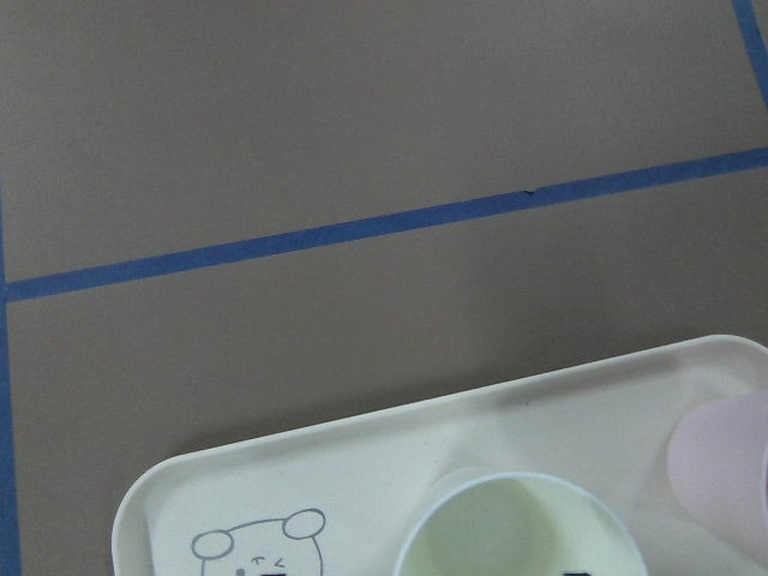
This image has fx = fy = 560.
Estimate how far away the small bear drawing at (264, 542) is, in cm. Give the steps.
Actual span ≈ 5.5 cm
Edge pixels: (192, 542), (316, 542)
Span in pixels = 316 - 192 = 124 px
Depth = focal length · actual span / span in pixels = 560 · 5.5 / 124 = 24.8 cm
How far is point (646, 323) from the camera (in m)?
0.264
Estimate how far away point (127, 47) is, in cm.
29.2
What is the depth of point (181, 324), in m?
0.267
